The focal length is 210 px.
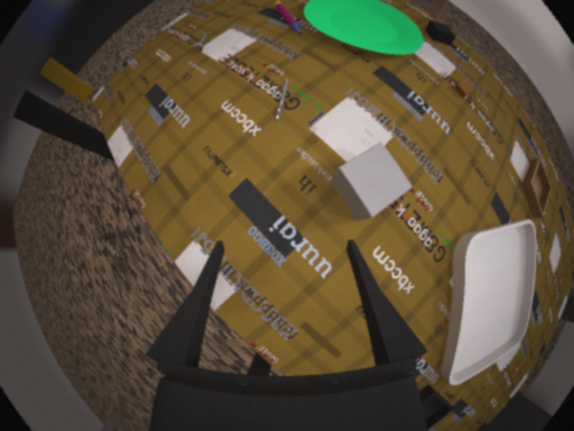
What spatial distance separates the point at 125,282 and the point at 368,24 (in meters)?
1.89

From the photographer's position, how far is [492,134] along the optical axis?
214 millimetres

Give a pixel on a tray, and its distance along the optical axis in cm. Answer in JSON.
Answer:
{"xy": [489, 297], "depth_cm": 19.0}

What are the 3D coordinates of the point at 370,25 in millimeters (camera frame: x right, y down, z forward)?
(152, -347, 242)

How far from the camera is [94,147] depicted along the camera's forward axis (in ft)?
2.64

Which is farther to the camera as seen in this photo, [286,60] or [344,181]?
[286,60]

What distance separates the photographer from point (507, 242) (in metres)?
0.19

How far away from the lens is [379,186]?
169 mm

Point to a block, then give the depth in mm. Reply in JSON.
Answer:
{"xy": [370, 182], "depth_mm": 170}

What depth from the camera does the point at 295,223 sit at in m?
0.22

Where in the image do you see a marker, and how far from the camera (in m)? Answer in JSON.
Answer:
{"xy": [287, 17], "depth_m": 0.242}

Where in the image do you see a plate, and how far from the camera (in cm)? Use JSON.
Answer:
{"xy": [366, 25], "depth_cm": 24.3}

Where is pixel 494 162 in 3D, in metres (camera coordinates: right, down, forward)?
(0.343, -0.088, 0.210)

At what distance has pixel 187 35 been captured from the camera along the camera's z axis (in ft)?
0.89

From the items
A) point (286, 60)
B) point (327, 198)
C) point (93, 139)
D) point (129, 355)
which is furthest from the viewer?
point (129, 355)

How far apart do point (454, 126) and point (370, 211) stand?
0.755 ft

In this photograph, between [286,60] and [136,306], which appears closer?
[286,60]

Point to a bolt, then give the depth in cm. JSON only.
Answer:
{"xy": [200, 46], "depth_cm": 24.8}

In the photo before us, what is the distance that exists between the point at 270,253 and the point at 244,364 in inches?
50.49

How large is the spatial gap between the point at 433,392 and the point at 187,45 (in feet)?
2.33

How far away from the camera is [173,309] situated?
1.15 meters

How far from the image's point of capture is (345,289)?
0.700 ft
